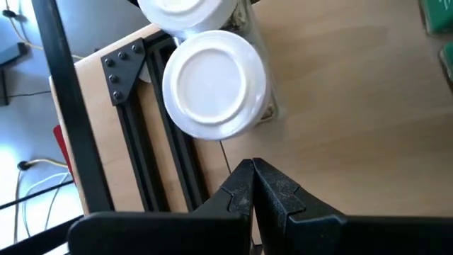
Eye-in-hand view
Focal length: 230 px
the round white plastic jar cap at (x=216, y=88) physical width	4 cm.
range to the round white plastic jar cap at (x=216, y=88)	9 cm.
